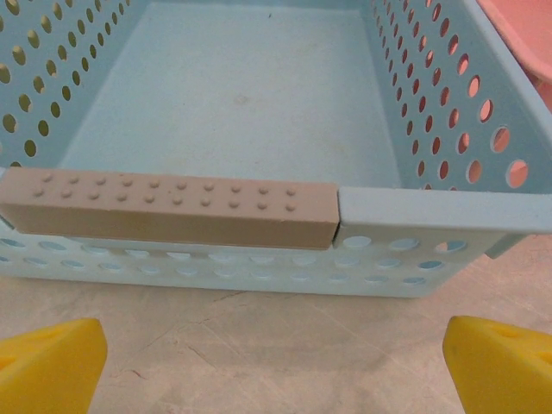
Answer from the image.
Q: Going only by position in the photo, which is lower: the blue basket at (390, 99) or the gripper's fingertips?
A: the gripper's fingertips
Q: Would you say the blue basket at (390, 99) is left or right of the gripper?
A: right
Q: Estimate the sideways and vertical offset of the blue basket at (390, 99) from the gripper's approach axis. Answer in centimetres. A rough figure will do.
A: 8 to the right / 4 up
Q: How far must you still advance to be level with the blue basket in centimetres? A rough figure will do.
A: 16
